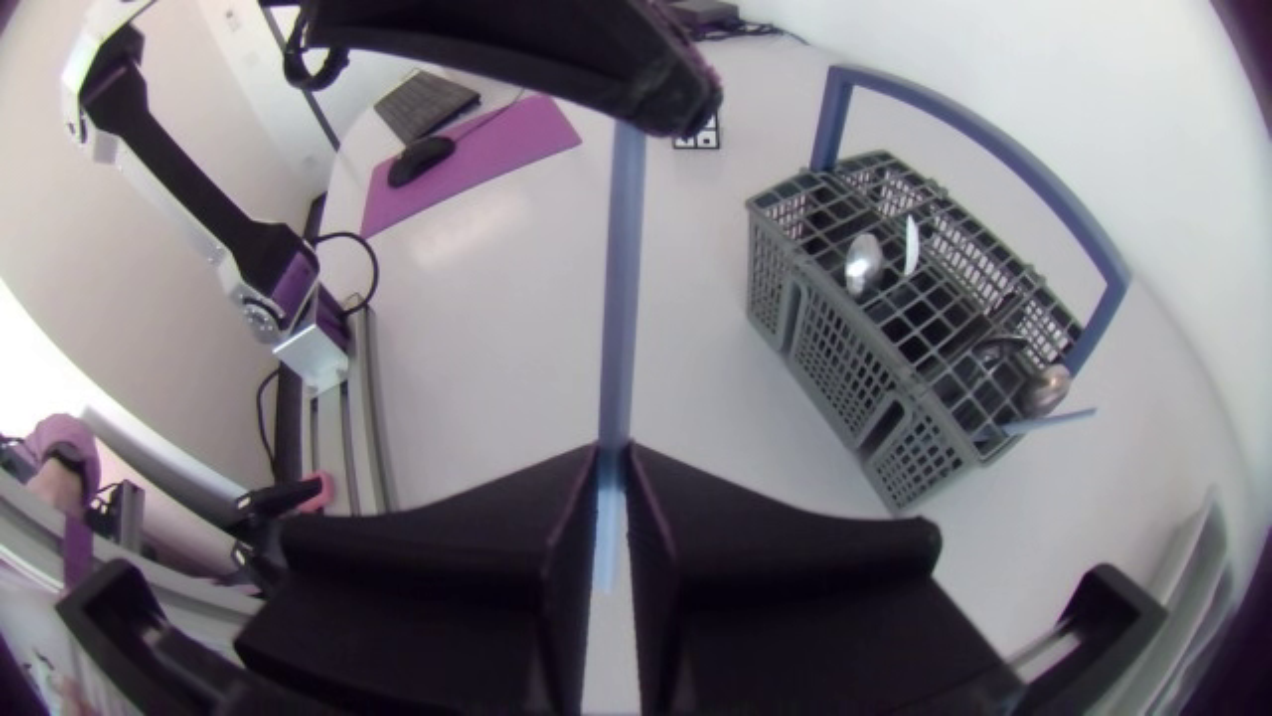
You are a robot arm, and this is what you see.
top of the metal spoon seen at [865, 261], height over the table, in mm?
147mm
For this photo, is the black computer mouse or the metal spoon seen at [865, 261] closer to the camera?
The metal spoon
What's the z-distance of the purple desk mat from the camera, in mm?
647mm
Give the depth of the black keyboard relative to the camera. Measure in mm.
819mm
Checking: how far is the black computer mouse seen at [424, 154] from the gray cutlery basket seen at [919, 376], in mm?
702mm
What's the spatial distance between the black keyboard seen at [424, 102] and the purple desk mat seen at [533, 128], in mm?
379mm
